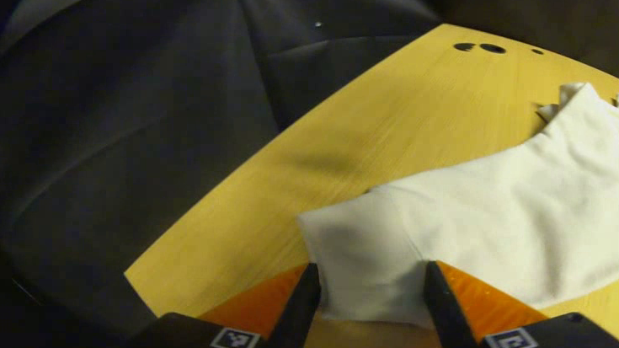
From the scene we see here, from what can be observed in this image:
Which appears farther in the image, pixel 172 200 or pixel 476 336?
pixel 172 200

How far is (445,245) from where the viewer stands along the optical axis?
14.2 cm

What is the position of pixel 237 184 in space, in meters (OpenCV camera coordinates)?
(-0.063, 0.011, 0.227)

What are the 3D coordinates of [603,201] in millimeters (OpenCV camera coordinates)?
(219, 32, 111)

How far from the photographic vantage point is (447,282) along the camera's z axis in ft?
0.346

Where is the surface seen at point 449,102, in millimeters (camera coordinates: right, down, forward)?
(154, -92, 262)

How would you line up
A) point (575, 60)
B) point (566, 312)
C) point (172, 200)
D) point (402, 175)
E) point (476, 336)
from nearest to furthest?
point (476, 336)
point (566, 312)
point (402, 175)
point (575, 60)
point (172, 200)

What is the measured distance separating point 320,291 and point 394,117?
0.201 m

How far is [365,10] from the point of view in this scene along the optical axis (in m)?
0.481

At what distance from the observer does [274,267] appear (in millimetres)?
165

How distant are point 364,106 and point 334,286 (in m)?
0.215

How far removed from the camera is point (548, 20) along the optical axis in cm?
28.4

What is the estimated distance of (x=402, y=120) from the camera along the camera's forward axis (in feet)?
0.826

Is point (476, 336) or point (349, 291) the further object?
point (349, 291)

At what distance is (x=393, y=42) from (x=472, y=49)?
0.215m

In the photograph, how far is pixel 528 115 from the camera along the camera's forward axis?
222mm

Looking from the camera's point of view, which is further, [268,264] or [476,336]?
[268,264]

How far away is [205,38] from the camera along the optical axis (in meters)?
0.454

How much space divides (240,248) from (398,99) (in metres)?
0.239

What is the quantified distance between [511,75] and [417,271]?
366 millimetres

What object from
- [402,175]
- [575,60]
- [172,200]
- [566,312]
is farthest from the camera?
[172,200]

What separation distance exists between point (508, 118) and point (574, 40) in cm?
39.1

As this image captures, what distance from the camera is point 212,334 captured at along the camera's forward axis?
7.2 cm
